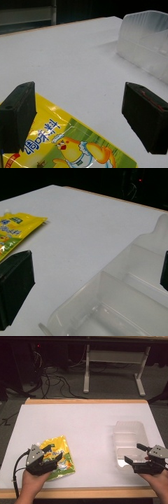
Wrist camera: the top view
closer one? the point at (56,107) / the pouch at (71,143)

the pouch at (71,143)

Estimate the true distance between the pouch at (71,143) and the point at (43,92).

0.113 m

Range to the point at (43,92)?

0.267 m

